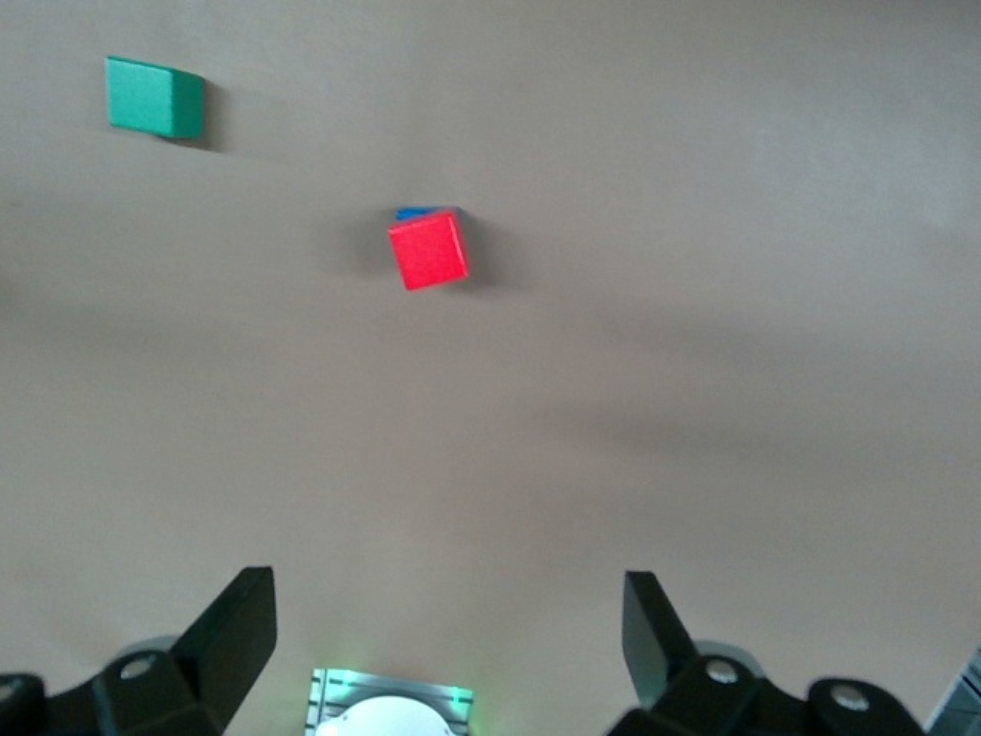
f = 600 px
Q1. How far must you still advance to be level with the red block at [426, 244]? In cm, please.
A1. Approx. 29.6cm

Q2. What's the left-right separation from the fingertips to the red block at [426, 244]? In cm, please.
A2. Left by 3.7cm

Q3. To point my fingers straight at the red block at [426, 244], up or down in my image?
A3. Up

